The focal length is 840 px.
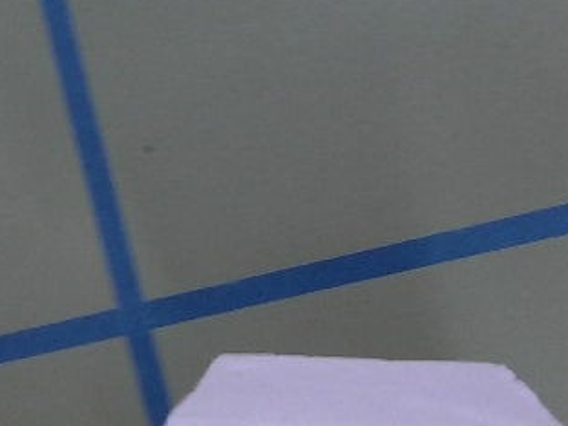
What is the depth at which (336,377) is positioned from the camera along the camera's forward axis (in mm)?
151

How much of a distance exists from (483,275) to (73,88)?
15.9 cm

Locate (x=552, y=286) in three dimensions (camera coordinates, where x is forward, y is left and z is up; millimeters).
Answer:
(287, -90, -24)

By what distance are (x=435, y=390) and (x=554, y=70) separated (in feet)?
0.565

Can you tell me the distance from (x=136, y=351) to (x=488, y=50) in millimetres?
163

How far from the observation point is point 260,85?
0.295 meters

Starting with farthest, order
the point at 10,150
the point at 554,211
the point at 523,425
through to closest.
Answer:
the point at 10,150
the point at 554,211
the point at 523,425

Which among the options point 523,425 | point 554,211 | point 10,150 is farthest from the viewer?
point 10,150

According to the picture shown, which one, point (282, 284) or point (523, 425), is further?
point (282, 284)

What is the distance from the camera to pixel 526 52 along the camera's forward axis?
283 mm

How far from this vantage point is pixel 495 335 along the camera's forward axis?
0.952 ft

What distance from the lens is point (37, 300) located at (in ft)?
1.014

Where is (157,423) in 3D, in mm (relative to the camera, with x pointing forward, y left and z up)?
(306, 45, -74)

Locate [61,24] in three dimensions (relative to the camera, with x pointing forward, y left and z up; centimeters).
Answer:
(30.2, 8.1, 6.8)

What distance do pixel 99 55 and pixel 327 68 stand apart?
0.083 m

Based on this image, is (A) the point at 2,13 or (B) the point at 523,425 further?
(A) the point at 2,13

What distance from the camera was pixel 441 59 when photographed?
0.940 feet

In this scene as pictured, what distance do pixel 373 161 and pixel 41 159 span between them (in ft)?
0.394

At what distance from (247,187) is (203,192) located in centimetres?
1.6

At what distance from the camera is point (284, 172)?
0.296 metres

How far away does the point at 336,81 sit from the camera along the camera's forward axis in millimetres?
291

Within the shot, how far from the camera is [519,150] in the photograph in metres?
0.285

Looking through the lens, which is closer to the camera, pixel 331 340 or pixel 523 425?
pixel 523 425
